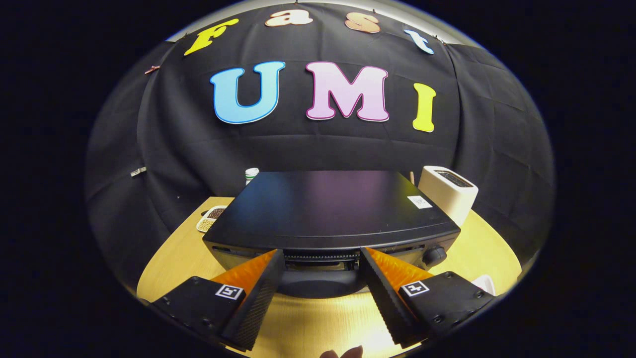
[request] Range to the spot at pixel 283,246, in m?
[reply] Around 0.149 m.
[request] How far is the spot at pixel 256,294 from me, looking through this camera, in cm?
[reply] About 6.9 cm from the camera.
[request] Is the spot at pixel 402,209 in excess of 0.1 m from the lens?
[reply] Yes.
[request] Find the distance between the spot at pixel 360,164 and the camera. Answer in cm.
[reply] I'd say 71.5 cm.
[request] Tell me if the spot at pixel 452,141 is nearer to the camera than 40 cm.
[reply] No.
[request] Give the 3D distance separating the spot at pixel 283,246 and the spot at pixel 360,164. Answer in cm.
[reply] 62.9 cm or so.
